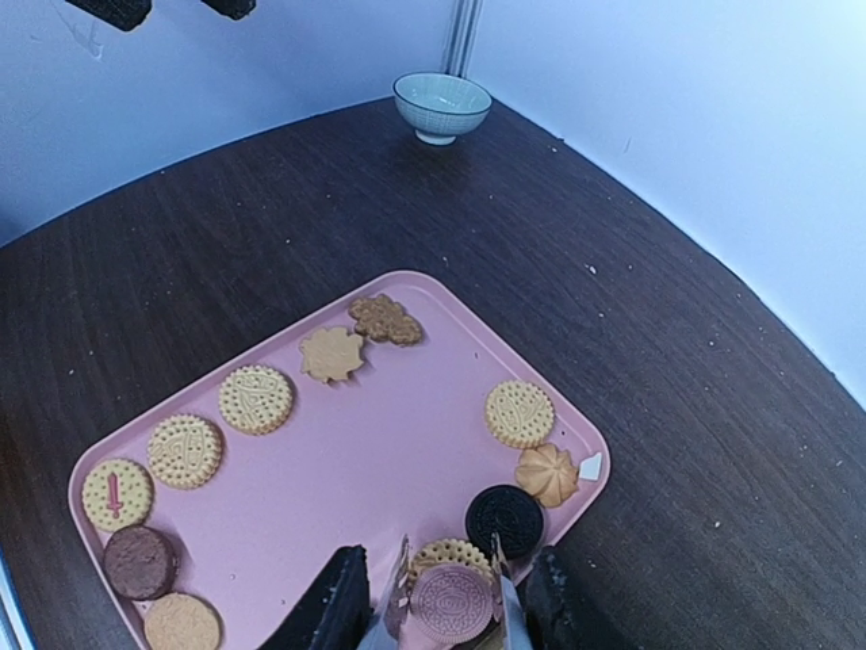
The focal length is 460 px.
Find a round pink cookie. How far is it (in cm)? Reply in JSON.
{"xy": [452, 599], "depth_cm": 21.6}
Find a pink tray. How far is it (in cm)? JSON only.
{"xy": [383, 454], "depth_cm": 27.4}
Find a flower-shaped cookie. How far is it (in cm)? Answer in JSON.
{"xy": [383, 321], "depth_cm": 32.3}
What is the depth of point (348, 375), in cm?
29.2
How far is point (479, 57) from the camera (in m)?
0.629
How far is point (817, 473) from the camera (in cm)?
31.4
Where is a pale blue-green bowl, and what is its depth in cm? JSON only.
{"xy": [430, 95], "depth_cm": 50.3}
